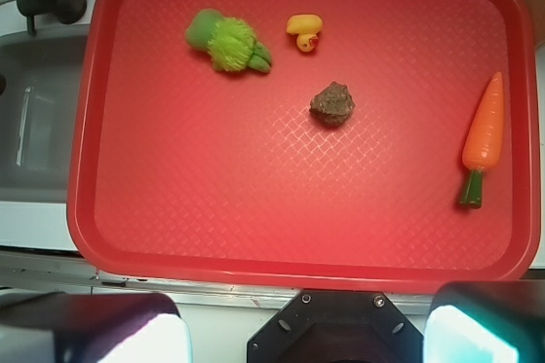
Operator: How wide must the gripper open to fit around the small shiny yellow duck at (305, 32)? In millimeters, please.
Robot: 28 millimeters.
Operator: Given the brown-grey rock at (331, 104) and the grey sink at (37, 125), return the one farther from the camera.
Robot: The grey sink.
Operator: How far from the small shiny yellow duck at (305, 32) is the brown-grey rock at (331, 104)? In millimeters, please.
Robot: 72 millimeters.
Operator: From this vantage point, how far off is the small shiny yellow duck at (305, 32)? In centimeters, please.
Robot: 27.9 centimeters.
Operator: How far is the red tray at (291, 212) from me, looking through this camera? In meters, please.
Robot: 0.283 meters.
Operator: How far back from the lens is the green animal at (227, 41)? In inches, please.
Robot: 10.7 inches.
